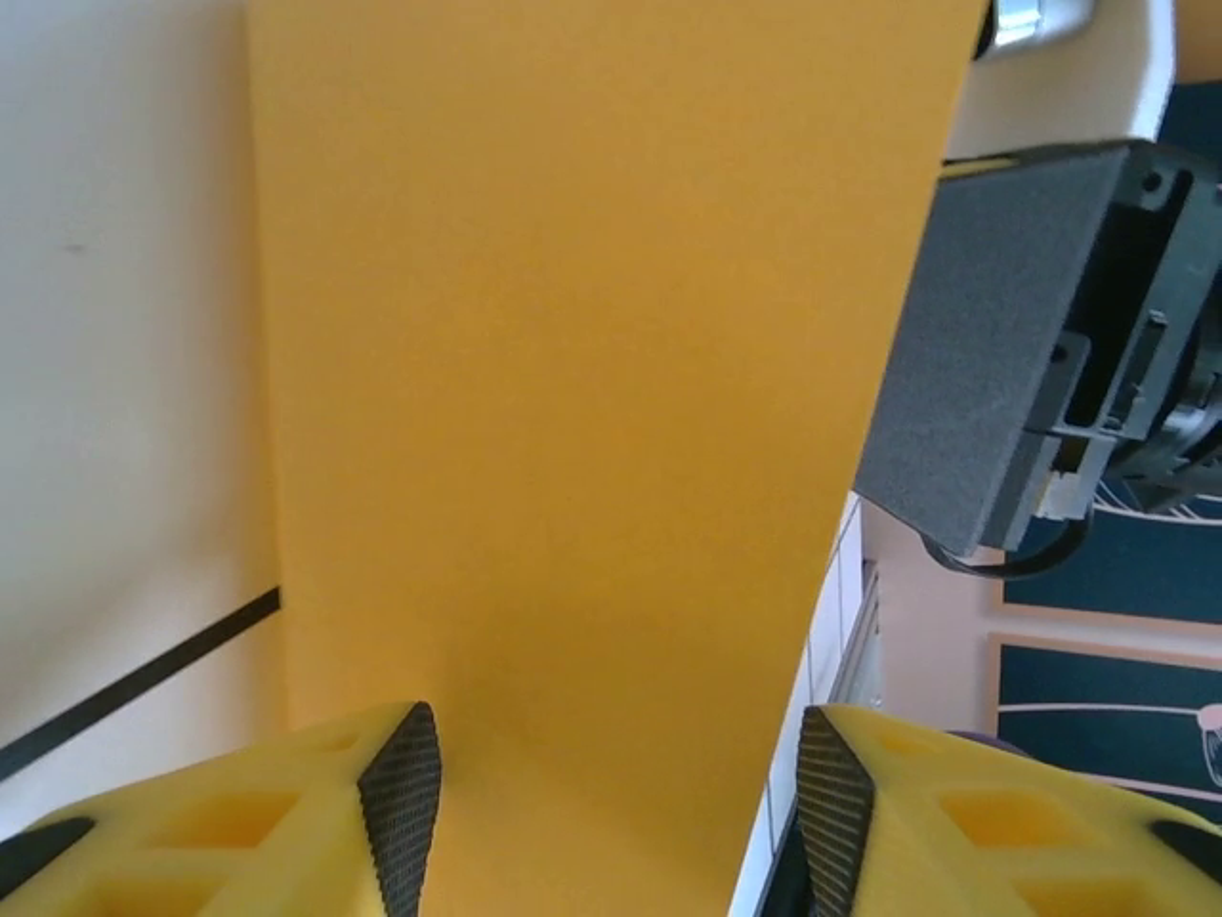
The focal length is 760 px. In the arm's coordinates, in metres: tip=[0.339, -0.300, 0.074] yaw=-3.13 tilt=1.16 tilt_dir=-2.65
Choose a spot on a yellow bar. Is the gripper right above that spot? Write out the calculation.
Yellow bar: pixel (592, 247)
Going straight down, the gripper lands at: (618, 738)
Offset right in the image: about -0.013 m
Offset up in the image: about 0.057 m
Image right, in the arm's axes = (cos(yaw), sin(yaw)) = (cos(-3.13), sin(-3.13)) = (-1.000, -0.012)
Image up, in the arm's axes = (-sin(yaw), cos(yaw)) = (0.012, -1.000)
Move = offset right * image right + offset up * image up = -0.013 * (-1.000, -0.012) + 0.057 * (0.012, -1.000) = (0.014, -0.057) m
New position = tip + move = (0.339, -0.300) + (0.014, -0.057) = (0.353, -0.357) m
Distance to move = sqrt(0.014^2 + (-0.057)^2) = 0.059 m
Lined up (within 0.02 m)? 0.059 >= 0.02, so no
